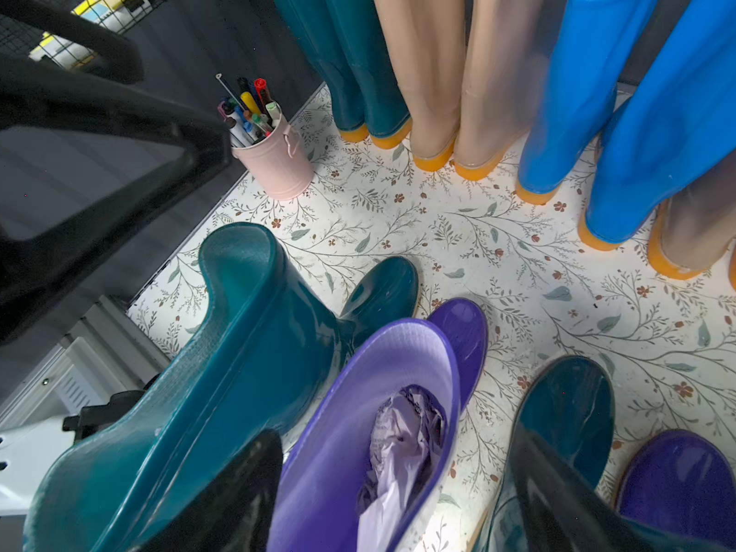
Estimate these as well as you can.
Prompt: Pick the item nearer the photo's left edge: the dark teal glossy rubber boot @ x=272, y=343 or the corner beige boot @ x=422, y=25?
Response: the dark teal glossy rubber boot

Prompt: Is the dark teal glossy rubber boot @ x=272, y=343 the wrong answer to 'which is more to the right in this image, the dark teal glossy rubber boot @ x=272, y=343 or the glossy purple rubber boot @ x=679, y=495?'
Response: yes

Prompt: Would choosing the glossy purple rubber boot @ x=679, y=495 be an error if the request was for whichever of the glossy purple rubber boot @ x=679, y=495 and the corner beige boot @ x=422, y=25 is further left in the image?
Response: yes

